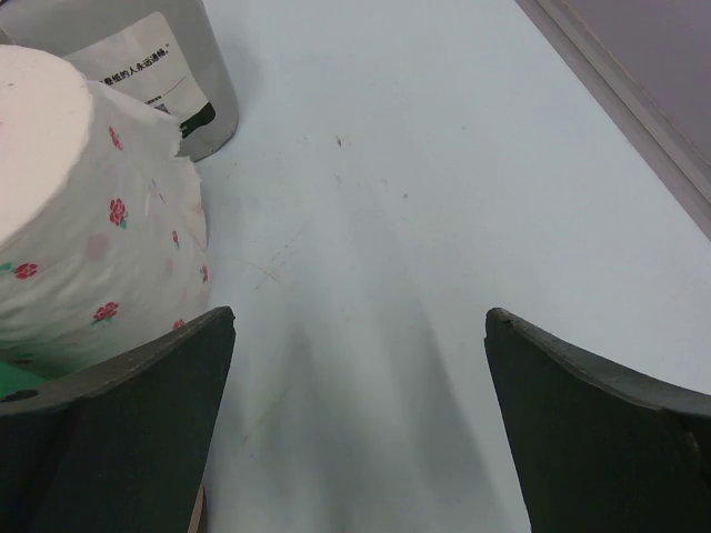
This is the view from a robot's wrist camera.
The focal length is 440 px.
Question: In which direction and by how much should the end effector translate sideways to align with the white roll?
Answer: Left: 8.9 cm.

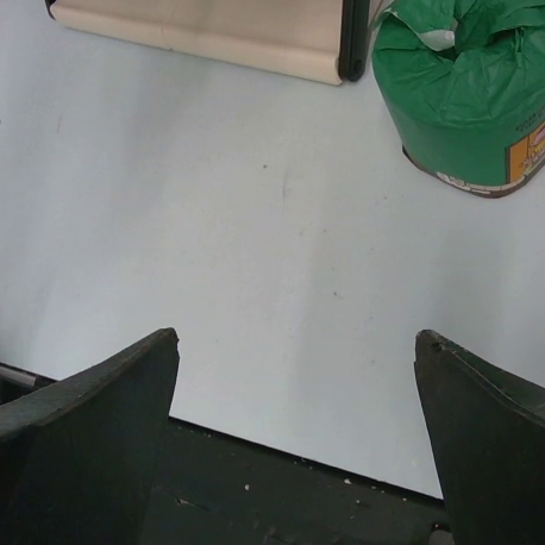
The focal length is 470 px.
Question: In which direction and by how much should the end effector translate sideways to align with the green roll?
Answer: Right: 9.4 cm.

